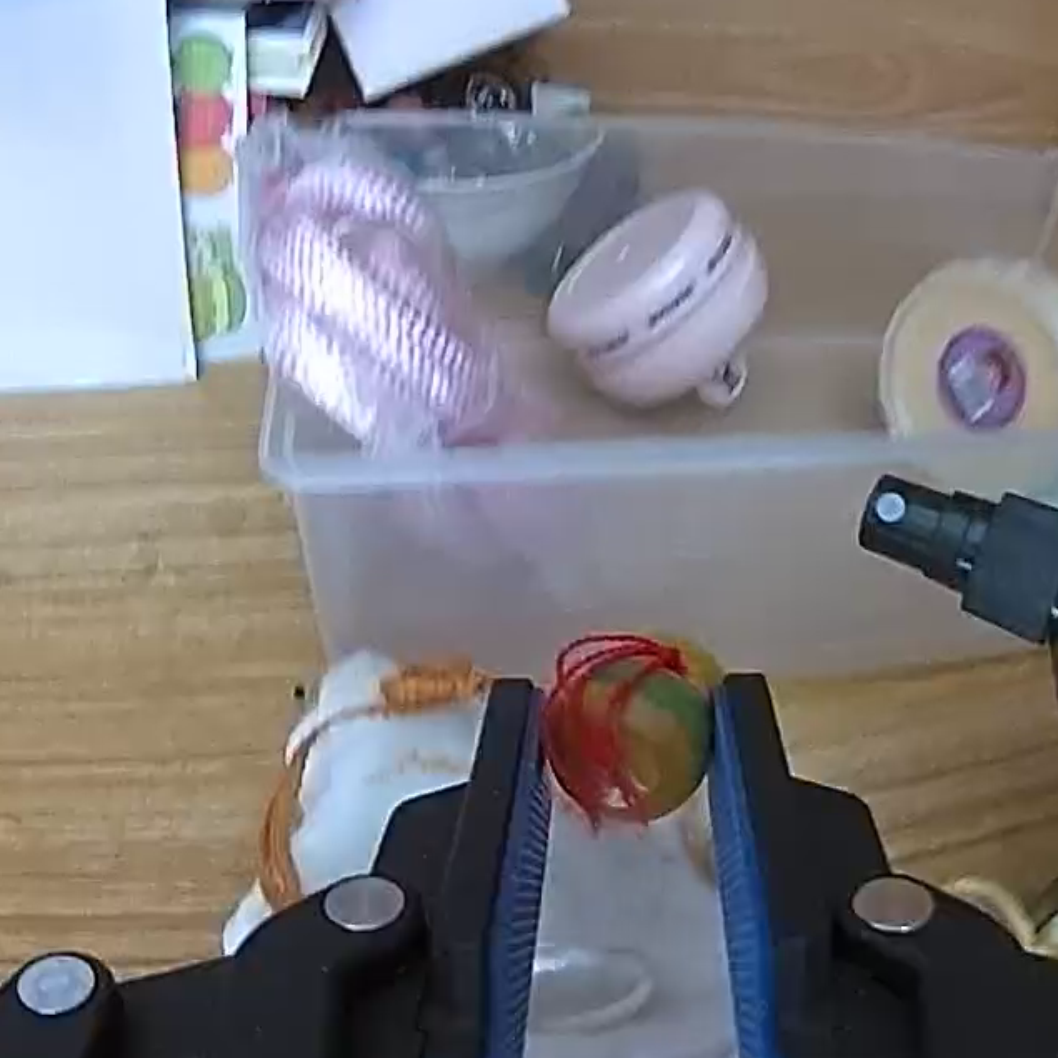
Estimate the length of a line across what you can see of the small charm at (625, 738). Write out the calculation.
True size ≈ 2.2 cm
Opposite edges: (614, 824), (639, 637)
Apparent size = √((639 − 614)² + (824 − 637)²) = 189 px
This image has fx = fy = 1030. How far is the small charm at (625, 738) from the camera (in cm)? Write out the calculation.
Distance = focal length × true size ÷ apparent size = 1030 × 2.2 ÷ 189 = 12.0 cm
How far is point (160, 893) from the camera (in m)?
0.169
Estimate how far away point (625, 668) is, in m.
0.117
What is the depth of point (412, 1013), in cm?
7.1
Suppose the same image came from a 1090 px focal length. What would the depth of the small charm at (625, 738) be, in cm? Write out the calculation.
Distance = focal length × true size ÷ apparent size = 1090 × 2.2 ÷ 189 = 12.7 cm
